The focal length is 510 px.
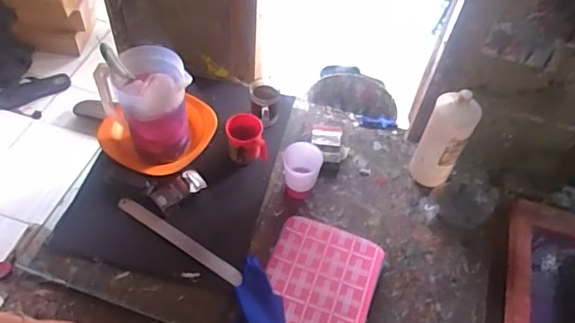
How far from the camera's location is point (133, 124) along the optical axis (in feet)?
3.217

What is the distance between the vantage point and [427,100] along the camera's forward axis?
3.897ft

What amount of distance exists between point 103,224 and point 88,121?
1.211 metres

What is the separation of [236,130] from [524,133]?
650 mm

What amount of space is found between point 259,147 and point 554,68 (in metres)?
0.605

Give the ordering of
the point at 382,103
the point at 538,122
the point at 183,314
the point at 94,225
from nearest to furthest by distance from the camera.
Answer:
1. the point at 183,314
2. the point at 94,225
3. the point at 538,122
4. the point at 382,103

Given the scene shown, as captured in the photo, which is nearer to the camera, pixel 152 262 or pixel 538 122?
pixel 152 262

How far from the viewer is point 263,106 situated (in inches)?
43.28

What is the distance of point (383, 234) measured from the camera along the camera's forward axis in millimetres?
1028

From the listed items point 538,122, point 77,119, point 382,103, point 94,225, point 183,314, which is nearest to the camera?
point 183,314

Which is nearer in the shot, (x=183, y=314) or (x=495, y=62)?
(x=183, y=314)

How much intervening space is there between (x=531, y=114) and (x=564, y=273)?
340 mm

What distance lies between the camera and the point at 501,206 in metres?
1.098

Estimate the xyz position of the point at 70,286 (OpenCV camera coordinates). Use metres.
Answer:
(-0.395, 0.227, 0.919)

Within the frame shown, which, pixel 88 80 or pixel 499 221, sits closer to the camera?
pixel 499 221

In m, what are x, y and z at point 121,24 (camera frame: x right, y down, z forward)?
(-0.429, -0.354, 1.303)

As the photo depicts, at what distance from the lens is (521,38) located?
3.135ft

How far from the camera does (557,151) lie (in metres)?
1.155

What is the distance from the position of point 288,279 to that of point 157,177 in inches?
13.58

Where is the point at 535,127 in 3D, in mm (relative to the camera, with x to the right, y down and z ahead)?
(555, -76, 1129)

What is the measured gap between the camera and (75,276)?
0.920m

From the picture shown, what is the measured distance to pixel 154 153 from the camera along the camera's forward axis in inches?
42.40

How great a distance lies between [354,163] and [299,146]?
169 mm
